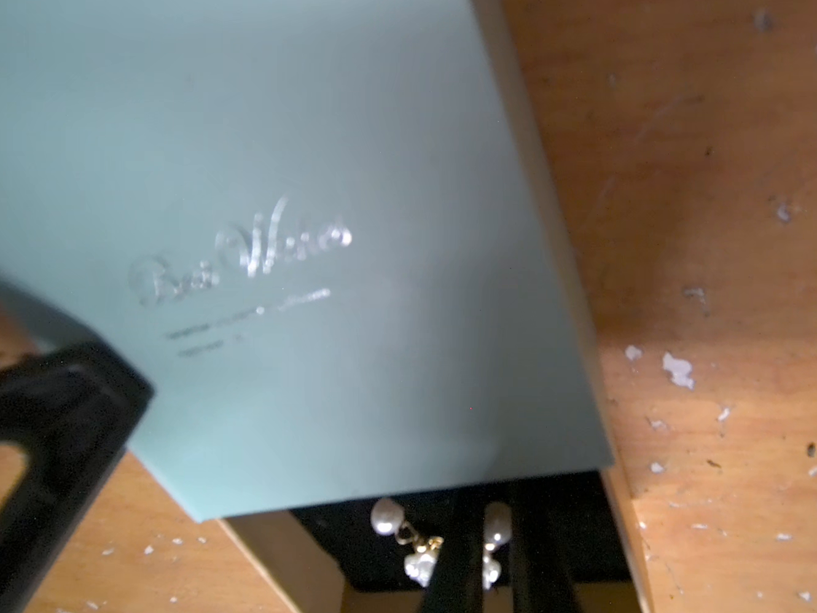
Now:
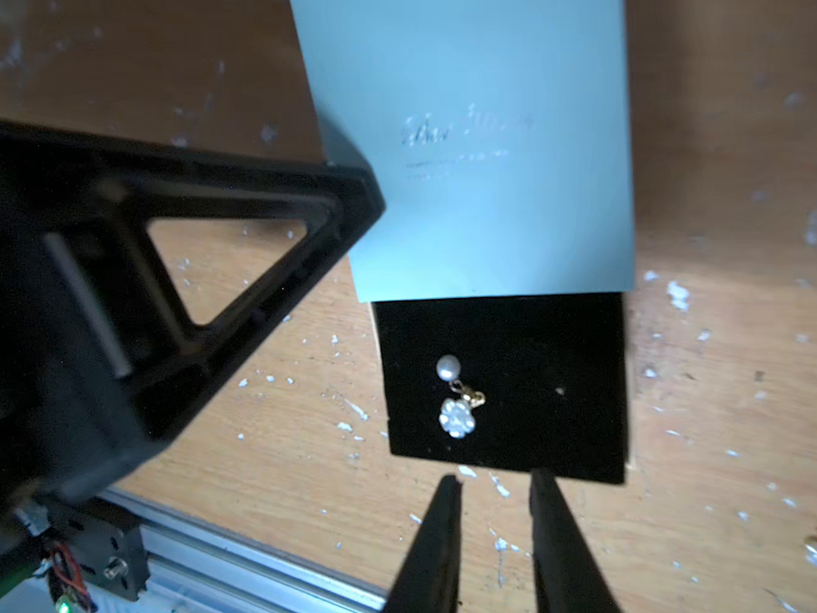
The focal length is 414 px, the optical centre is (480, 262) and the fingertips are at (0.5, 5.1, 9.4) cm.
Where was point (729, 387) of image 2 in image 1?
[770, 468]
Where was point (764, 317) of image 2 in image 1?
[811, 378]
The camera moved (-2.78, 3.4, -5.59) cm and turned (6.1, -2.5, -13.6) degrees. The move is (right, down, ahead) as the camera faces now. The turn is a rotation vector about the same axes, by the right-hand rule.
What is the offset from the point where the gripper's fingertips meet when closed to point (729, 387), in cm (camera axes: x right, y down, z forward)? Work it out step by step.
Match in image 1: (770, 468)
Lens distortion: small
With the camera's turn undone = (770, 468) rotated by (-6.1, 2.5, 13.6) degrees = (751, 607)
Disparity in y = 607 − 387 = 220 px
Pixels from centre = 607 − 262 = 345 px
Depth = (focal length × move down − pixels from centre × move ahead) / disparity = (414 × 3.4 − 345 × (-5.59)) / 220 = (1407.6 − (-1928.55)) / 220 = 3336.15 / 220 = 15.2 cm
Right of the camera ≈ 9.2 cm
Down from the camera ≈ 4.3 cm
From the fingertips = (right, down, depth) − fingertips = (9.2, 4.3, 15.2) − (0.5, 5.1, 9.4) = (8.7, -0.8, 5.8) cm
Would closing now pinch that exact spot? no
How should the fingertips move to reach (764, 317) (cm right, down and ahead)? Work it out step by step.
Match in image 1: (811, 378)
Lens distortion: small
With the camera's turn undone = (811, 378) rotated by (-6.1, 2.5, 13.6) degrees = (813, 517)
Disparity in y = 517 − 317 = 200 px
Pixels from centre = 517 − 262 = 255 px
Depth = (focal length × move down − pixels from centre × move ahead) / disparity = (414 × 3.4 − 255 × (-5.59)) / 200 = (1407.6 − (-1425.45)) / 200 = 2833.05 / 200 = 14.2 cm
Right of the camera = (x − centre x) × depth / focal length = (764 − 480) × 14.2 / 414 = 9.7 cm
Down from the camera = (y − centre y) × depth / focal length = (317 − 262) × 14.2 / 414 = 1.9 cm
From the fingertips = (right, down, depth) − fingertips = (9.7, 1.9, 14.2) − (0.5, 5.1, 9.4) = (9.2, -3.2, 4.8) cm
Would closing now pinch that exact spot? no
